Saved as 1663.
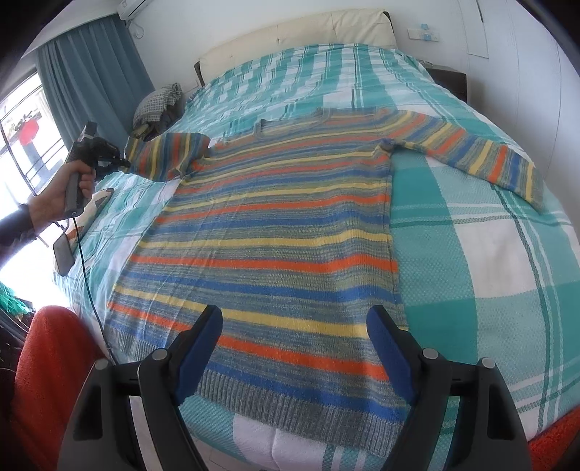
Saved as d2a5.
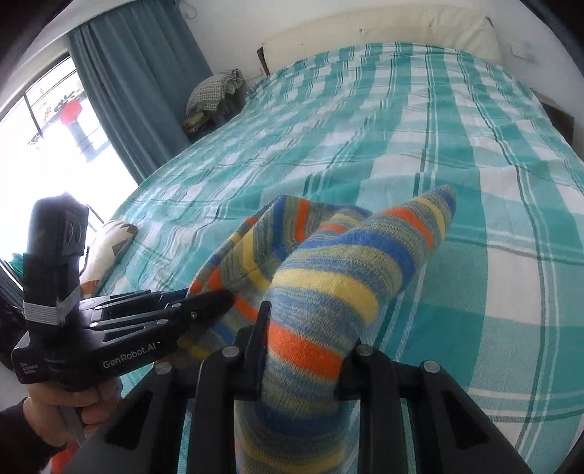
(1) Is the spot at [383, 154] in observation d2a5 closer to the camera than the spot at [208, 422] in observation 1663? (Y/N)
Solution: N
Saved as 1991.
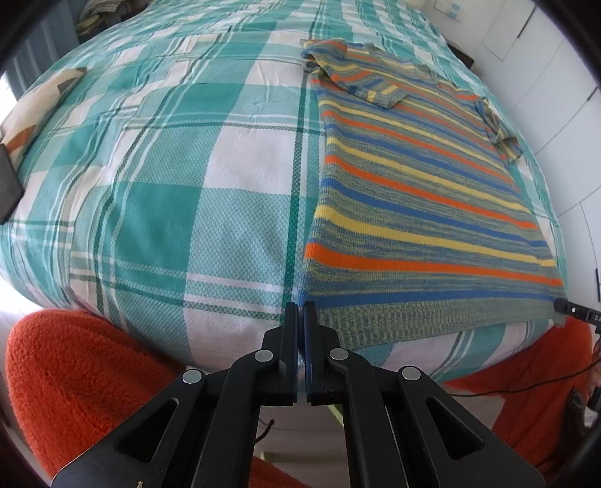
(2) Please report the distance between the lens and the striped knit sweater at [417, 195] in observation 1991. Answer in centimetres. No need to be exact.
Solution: 20cm
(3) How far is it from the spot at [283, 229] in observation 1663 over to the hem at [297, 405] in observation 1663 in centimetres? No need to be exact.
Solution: 16cm
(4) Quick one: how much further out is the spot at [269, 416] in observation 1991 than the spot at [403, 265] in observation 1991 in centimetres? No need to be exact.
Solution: 32cm
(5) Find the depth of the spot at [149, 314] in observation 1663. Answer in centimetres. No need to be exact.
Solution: 21cm
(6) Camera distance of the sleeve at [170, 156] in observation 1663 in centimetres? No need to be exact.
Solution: 40cm
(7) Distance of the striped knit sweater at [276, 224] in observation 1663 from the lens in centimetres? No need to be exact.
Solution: 23cm
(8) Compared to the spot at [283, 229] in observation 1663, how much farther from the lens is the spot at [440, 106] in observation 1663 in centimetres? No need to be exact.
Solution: 9cm
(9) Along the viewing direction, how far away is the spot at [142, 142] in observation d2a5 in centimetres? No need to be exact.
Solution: 139cm
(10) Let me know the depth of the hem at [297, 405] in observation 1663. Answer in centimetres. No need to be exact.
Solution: 12cm
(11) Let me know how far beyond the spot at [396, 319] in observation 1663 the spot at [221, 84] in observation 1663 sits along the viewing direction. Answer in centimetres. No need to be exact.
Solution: 119cm
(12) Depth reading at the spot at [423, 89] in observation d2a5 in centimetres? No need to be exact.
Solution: 56cm
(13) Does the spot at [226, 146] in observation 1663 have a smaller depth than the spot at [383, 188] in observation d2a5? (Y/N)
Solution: N
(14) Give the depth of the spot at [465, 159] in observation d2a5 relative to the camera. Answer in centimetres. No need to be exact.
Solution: 27cm
